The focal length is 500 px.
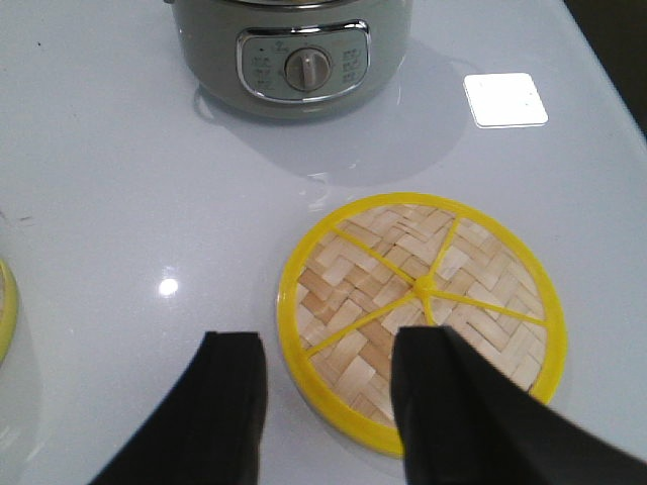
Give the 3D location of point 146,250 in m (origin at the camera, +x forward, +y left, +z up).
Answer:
(0.441, 0.154, -0.017)

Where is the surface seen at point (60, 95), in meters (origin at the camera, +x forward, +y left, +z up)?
(0.552, 0.286, 0.149)

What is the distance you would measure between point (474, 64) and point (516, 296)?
1.047 feet

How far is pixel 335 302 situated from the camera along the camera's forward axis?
381 mm

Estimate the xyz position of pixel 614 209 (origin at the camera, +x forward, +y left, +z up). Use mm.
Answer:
(470, -275, 20)

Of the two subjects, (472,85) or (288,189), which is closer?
(288,189)

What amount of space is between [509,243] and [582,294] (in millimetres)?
74

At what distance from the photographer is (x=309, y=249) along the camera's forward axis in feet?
1.369

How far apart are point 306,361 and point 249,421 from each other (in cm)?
28.8

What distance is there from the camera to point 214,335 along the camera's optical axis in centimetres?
10.3

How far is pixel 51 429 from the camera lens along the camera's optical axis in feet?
1.168

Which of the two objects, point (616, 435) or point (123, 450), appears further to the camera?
point (616, 435)

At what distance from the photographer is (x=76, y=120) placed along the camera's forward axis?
0.530 metres

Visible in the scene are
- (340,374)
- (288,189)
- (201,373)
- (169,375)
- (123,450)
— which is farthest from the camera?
(288,189)

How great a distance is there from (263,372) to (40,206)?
17.41 inches

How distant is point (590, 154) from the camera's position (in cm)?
50.9

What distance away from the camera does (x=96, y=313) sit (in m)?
0.406

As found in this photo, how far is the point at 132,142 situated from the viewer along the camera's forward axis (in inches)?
20.19

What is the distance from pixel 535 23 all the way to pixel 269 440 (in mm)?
582

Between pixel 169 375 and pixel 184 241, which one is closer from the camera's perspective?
pixel 169 375

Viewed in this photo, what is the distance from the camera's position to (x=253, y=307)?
0.410 metres

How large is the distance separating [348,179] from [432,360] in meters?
0.396

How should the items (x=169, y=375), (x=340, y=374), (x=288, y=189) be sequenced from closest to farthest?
(x=340, y=374) < (x=169, y=375) < (x=288, y=189)
